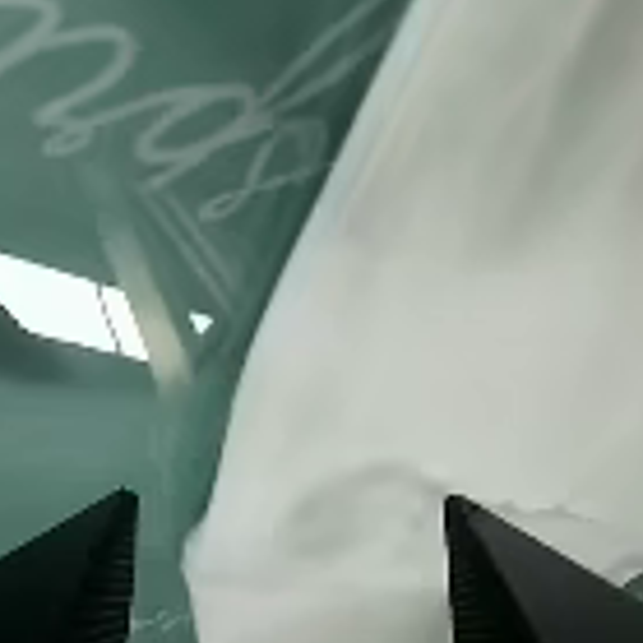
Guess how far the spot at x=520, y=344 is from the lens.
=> 9.6 inches
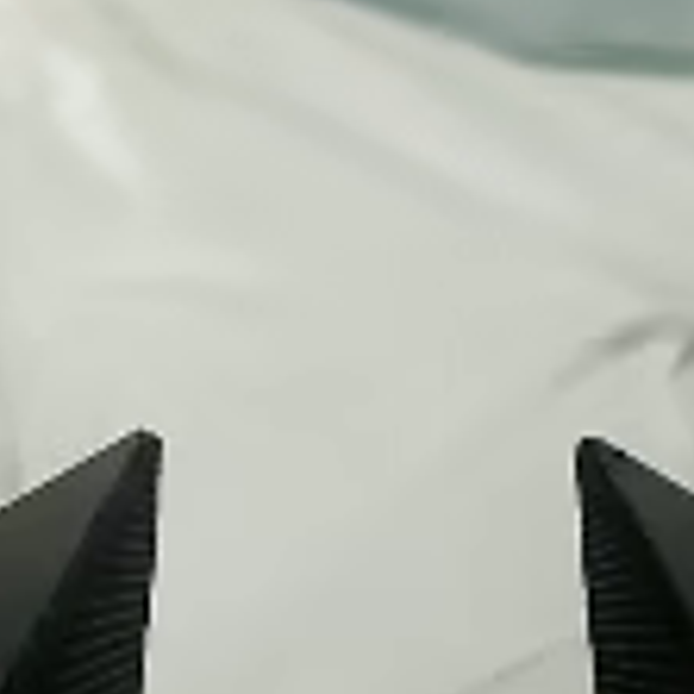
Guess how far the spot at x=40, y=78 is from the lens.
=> 11.8 inches
